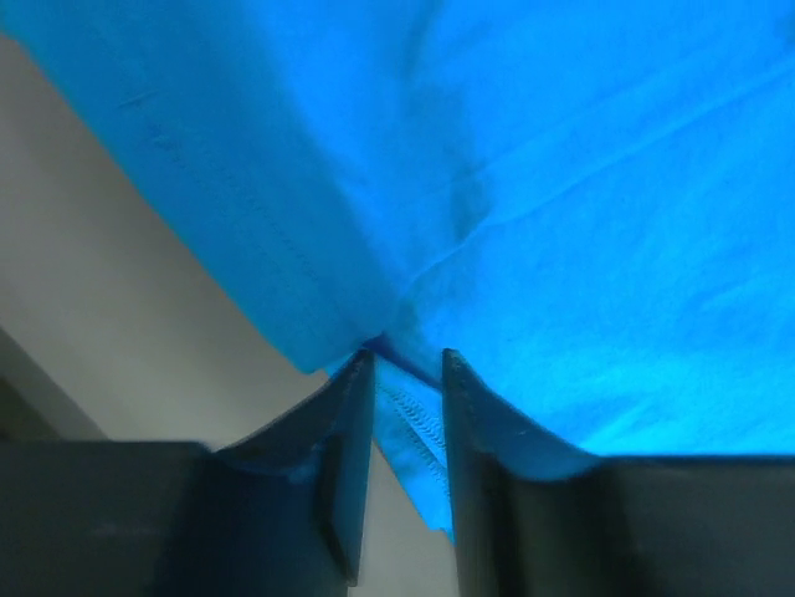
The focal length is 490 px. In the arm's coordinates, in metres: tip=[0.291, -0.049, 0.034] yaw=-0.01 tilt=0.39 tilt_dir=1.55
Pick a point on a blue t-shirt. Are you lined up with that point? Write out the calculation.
Blue t-shirt: pixel (559, 187)
Where the gripper would land: (407, 331)
Error right in the picture ≈ 0.043 m
Error up in the picture ≈ 0.050 m
Picture right, in the arm's axes = (cos(yaw), sin(yaw)) = (cos(-0.01), sin(-0.01)) = (1.000, -0.010)
Picture up, in the arm's axes = (-sin(yaw), cos(yaw)) = (0.010, 1.000)
Move = error right · picture right + error up · picture up = 0.043 · (1.000, -0.010) + 0.050 · (0.010, 1.000) = (0.043, 0.050) m
Target = tip + move = (0.291, -0.049) + (0.043, 0.050) = (0.334, 0.001) m
Distance to move = √(0.043² + 0.050²) = 0.066 m
Lined up (within 0.02 m)? 0.066 ≥ 0.02, so no
